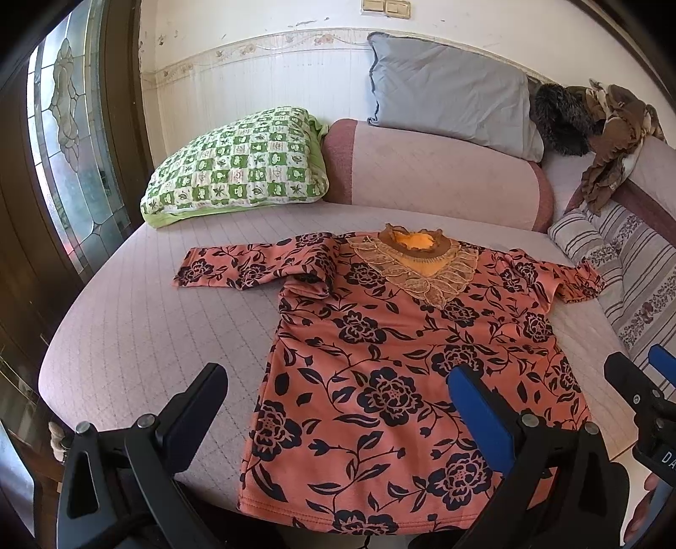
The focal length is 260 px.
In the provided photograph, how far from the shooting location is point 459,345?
0.32 m

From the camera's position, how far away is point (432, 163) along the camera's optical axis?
638mm

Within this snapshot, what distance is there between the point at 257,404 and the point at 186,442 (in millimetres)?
216

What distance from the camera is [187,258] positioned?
1.543ft

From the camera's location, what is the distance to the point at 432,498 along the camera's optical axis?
0.19m

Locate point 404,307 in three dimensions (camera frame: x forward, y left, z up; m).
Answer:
(0.393, -0.105, -0.028)

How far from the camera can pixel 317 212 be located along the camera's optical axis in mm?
639

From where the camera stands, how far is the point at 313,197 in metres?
0.62

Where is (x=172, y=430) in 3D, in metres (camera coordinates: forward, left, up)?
(0.061, 0.052, -0.044)

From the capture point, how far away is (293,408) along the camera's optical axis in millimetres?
265

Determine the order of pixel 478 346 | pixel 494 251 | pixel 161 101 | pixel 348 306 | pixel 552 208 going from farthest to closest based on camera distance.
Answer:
pixel 161 101, pixel 552 208, pixel 494 251, pixel 348 306, pixel 478 346

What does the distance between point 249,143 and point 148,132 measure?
2.507 feet

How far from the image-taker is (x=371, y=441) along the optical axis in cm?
23.9

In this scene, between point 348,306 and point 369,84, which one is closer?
point 348,306

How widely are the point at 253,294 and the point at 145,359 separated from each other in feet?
0.69

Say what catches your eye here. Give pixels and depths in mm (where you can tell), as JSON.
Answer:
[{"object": "green checked pillow", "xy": [241, 165], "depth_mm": 548}, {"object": "pink quilted bed", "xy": [140, 338], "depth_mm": 327}, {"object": "pink bolster", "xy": [435, 173], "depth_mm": 644}, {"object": "grey pillow", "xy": [452, 101], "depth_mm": 585}, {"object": "stained-glass door", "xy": [72, 139]}]

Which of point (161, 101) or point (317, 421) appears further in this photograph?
point (161, 101)

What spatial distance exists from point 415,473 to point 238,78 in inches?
48.64
